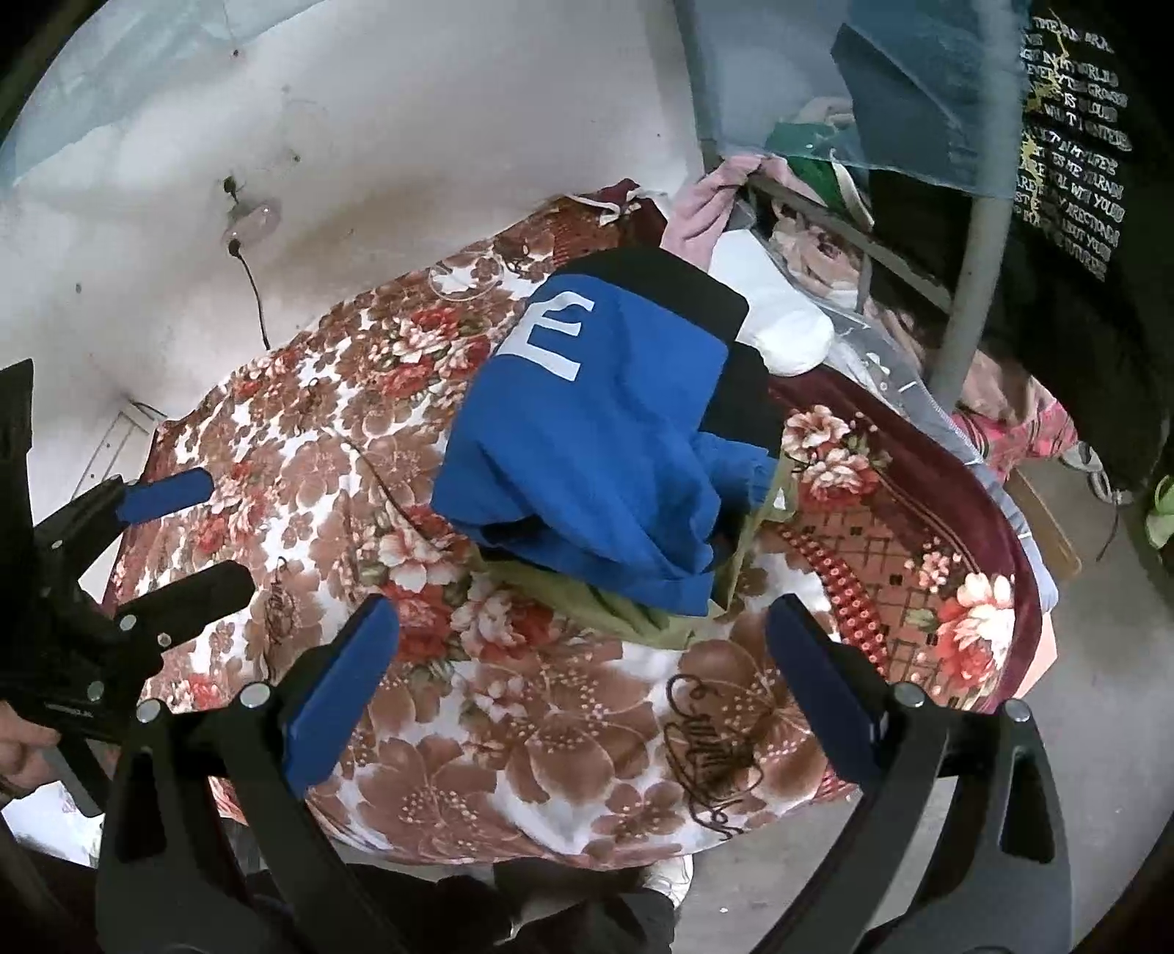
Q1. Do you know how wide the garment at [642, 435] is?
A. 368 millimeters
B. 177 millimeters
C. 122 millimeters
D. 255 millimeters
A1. D

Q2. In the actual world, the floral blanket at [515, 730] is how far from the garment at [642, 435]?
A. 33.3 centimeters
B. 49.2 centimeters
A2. A

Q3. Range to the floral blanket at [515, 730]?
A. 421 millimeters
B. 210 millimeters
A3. A

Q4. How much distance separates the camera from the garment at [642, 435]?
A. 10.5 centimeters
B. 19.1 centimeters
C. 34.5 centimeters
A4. C

